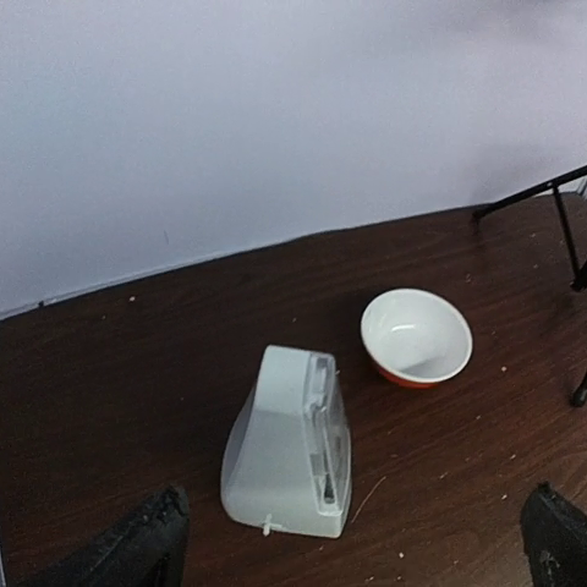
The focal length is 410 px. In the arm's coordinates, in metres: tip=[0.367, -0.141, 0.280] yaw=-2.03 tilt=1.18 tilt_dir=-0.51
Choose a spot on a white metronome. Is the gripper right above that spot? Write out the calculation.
White metronome: pixel (286, 459)
Spot straight below the gripper: (316, 584)
Error right in the image ~ -0.025 m
Error up in the image ~ 0.060 m
Image right, in the arm's axes = (cos(yaw), sin(yaw)) = (cos(-2.03), sin(-2.03)) = (-0.443, -0.896)
Image up, in the arm's axes = (-sin(yaw), cos(yaw)) = (0.896, -0.443)
Move = error right * image right + error up * image up = -0.025 * (-0.443, -0.896) + 0.060 * (0.896, -0.443) = (0.065, -0.004) m
Target = tip + move = (0.367, -0.141) + (0.065, -0.004) = (0.432, -0.145) m
Length of the move = sqrt(0.065**2 + (-0.004)**2) = 0.065 m
Lined up (within 0.02 m)? 0.065 >= 0.02, so no
